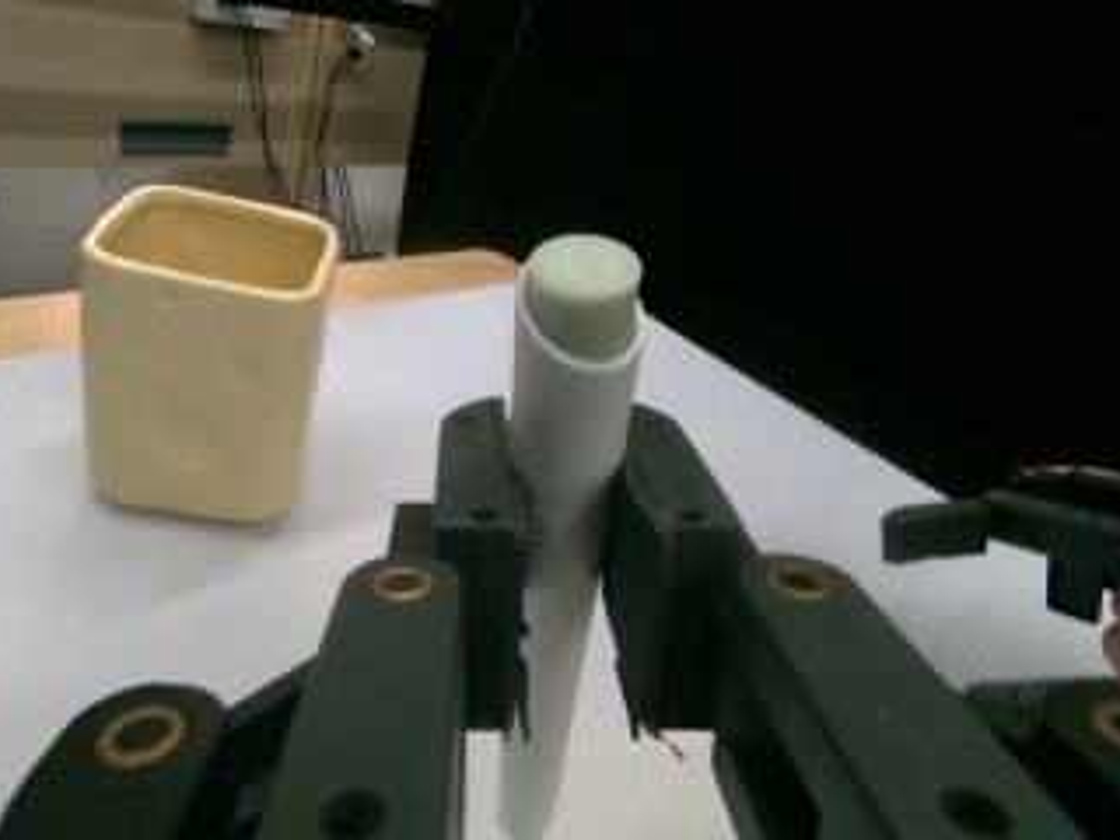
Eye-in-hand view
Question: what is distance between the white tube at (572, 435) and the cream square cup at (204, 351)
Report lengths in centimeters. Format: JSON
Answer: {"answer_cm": 20.2}

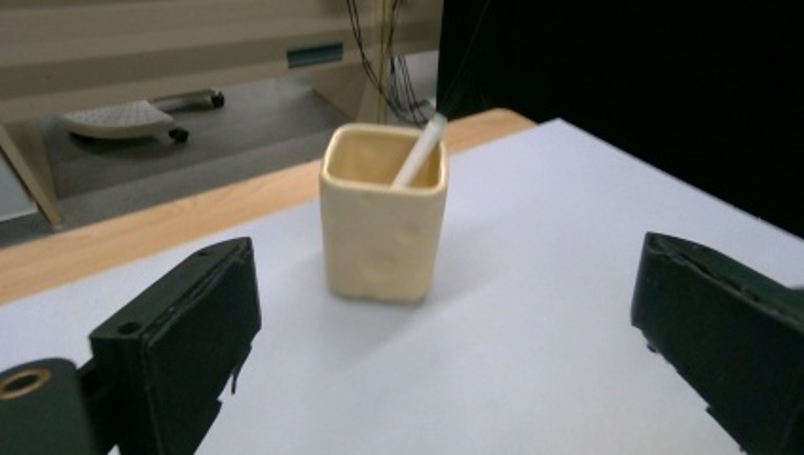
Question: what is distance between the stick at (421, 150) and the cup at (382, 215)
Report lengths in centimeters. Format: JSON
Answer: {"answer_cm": 6.8}

